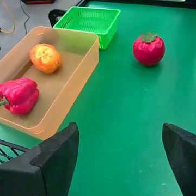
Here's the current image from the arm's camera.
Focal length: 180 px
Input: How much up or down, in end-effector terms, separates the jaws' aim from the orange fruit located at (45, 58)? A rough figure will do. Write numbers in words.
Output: Up nine millimetres
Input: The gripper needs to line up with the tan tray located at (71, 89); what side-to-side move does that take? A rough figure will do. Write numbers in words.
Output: Left seventy-seven millimetres
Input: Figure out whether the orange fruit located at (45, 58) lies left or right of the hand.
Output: Left
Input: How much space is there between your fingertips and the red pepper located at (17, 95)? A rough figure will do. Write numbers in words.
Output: Two hundred eighty-five millimetres
